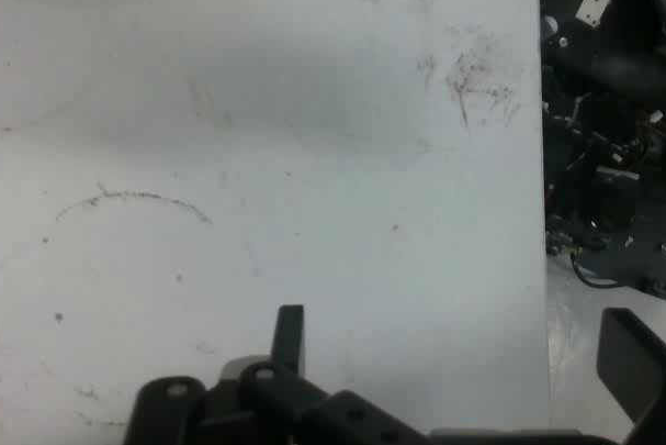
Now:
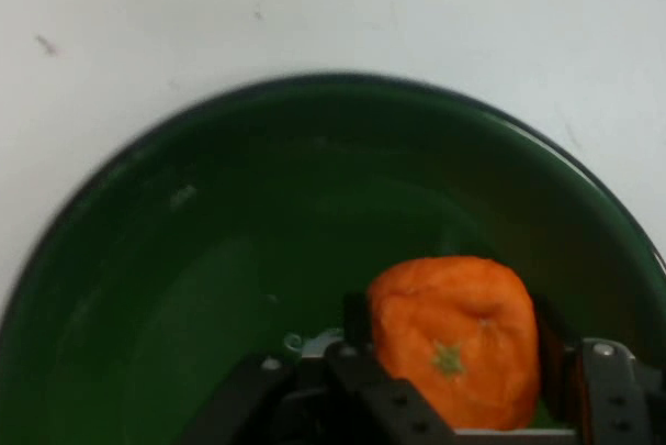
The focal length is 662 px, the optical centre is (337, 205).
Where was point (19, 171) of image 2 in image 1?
out of view
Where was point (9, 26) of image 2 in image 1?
out of view
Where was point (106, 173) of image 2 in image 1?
out of view
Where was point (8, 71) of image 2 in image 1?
out of view
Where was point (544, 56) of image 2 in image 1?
out of view
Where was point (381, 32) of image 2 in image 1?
out of view
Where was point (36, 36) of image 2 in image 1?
out of view
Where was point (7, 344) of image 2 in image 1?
out of view
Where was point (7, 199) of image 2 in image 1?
out of view
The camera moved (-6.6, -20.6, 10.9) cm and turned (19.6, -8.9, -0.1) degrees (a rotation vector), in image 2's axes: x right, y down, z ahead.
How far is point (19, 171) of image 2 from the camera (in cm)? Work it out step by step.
Match in image 1: out of view, so can't triangulate
Depth ≈ 25.2 cm
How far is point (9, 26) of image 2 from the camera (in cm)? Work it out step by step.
Match in image 1: out of view, so can't triangulate
Depth ≈ 26.3 cm
